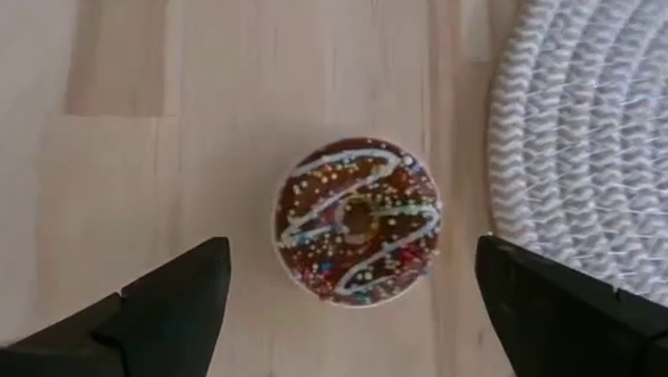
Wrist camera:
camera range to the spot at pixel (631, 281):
5.1 in.
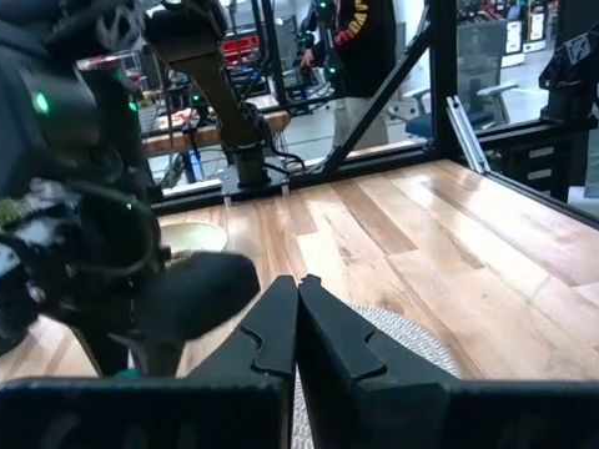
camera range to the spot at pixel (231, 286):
8.4 in.
